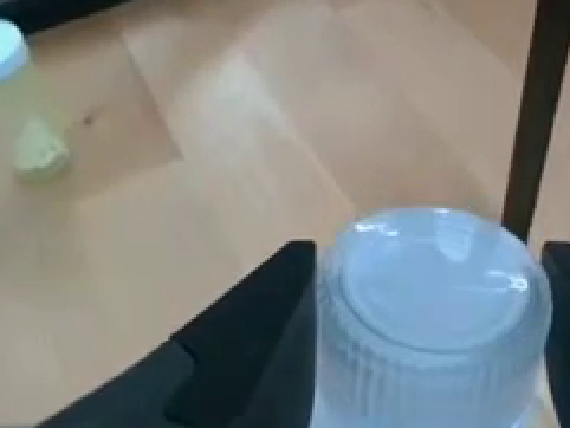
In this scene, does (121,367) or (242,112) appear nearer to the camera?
(121,367)

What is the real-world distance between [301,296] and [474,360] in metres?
0.03

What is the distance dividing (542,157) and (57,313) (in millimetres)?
173

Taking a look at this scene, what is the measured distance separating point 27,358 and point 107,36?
165 millimetres

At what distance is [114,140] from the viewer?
0.32 metres

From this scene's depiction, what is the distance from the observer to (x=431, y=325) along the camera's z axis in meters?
0.10

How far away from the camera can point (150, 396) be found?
0.07 meters

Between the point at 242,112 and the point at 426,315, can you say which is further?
the point at 242,112

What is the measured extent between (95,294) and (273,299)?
201 millimetres

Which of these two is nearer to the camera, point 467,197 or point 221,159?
point 467,197

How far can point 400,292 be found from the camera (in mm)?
107

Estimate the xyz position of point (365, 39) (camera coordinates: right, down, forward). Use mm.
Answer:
(37, -80, 347)

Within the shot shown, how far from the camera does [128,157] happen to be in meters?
0.32

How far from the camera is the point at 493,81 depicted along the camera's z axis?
321mm

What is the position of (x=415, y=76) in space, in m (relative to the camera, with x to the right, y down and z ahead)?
(0.057, -0.060, 0.328)

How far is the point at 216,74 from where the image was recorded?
342 millimetres

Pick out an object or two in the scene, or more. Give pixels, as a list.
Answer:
- clear bottle (412, 374)

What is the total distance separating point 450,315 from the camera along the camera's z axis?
10.4cm
